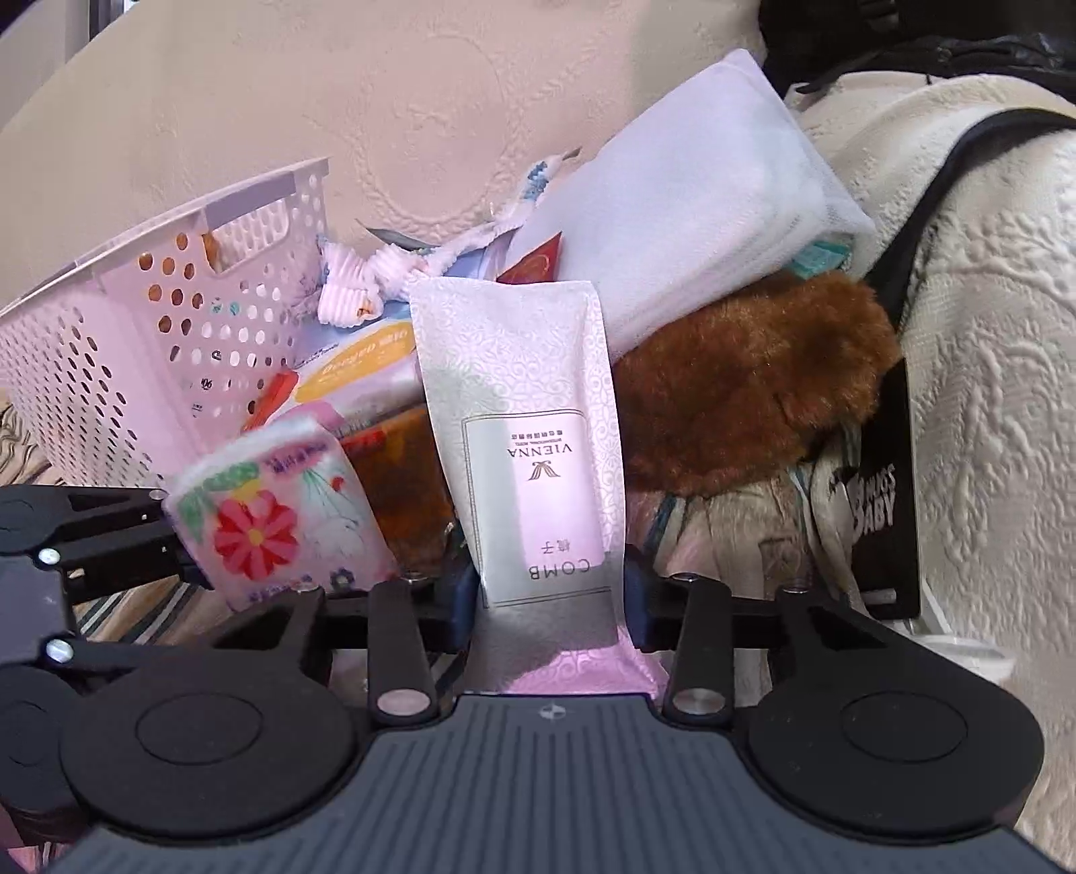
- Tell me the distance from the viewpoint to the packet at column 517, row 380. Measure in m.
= 0.137
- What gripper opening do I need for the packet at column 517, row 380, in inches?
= 1.9
